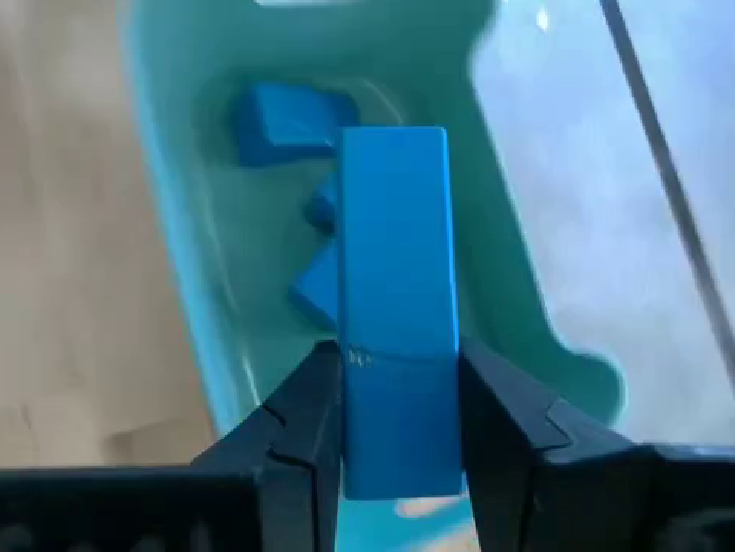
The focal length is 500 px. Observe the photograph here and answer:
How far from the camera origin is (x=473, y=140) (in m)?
0.24

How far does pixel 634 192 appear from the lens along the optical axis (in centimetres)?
41.1

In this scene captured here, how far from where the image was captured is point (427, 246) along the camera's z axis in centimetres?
10.0

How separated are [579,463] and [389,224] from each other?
0.190 feet

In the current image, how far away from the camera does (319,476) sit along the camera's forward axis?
66mm

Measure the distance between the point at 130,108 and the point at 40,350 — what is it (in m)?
0.12

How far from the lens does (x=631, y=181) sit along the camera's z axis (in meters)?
0.41

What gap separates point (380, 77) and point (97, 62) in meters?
0.14

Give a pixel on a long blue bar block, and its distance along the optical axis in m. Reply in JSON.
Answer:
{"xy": [394, 262], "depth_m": 0.099}

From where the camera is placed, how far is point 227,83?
0.23 m

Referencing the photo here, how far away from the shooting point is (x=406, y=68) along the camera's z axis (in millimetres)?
248

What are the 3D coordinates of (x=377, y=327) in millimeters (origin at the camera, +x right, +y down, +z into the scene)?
(2, 10, 96)

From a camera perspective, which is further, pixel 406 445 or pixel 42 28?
pixel 42 28

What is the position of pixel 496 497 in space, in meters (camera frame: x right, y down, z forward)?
(0.018, 0.032, 0.072)

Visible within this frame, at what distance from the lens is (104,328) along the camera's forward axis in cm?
20.8

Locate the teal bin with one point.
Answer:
(186, 276)

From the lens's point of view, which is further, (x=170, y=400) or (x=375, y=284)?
(x=170, y=400)

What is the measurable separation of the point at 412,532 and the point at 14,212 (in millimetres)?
227

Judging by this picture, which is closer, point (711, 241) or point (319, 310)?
point (319, 310)
